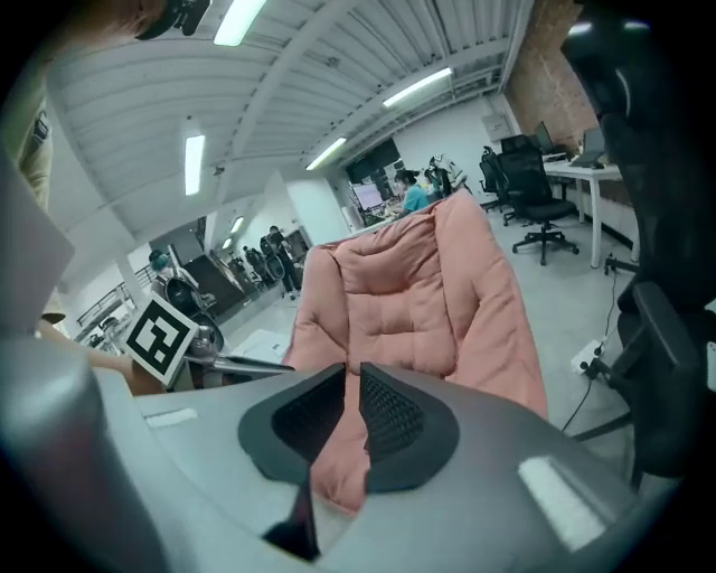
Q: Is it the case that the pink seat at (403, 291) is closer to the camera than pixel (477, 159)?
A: yes
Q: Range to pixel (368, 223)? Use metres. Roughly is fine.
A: 2.0 m
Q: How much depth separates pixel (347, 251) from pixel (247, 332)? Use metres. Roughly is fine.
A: 2.2 m
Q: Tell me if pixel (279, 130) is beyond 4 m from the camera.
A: no
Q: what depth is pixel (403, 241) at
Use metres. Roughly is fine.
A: 0.5 m
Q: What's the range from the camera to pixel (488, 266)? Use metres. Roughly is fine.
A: 0.3 m
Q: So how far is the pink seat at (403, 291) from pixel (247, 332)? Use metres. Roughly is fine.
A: 3.3 m
